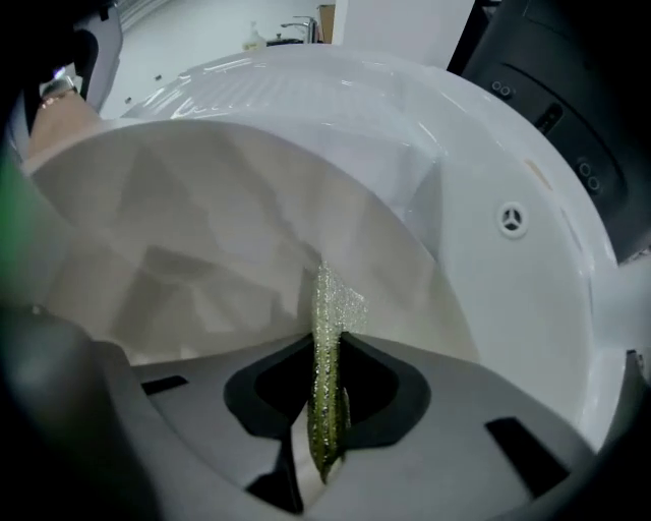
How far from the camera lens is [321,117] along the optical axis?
0.367 feet

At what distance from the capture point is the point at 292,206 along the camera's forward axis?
13.9cm

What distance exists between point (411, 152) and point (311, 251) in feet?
0.493

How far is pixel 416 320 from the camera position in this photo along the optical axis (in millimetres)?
138

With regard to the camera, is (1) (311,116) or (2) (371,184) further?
(2) (371,184)

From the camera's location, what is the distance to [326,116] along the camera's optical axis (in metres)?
0.112

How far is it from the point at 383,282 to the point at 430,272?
50 millimetres

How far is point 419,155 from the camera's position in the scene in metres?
0.134

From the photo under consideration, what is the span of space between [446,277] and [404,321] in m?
0.061

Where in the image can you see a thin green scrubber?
[327, 378]

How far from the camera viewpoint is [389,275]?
153mm

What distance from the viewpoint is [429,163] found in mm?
135

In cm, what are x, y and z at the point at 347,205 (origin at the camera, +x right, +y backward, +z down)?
(1.9, -15.1, -5.4)

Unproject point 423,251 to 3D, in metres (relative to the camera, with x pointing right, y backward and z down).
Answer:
(0.100, -0.148, -0.007)

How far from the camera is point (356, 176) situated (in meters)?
0.141

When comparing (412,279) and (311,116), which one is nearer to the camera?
(311,116)

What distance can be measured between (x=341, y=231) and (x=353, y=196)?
0.037 m

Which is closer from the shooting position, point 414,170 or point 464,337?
point 464,337
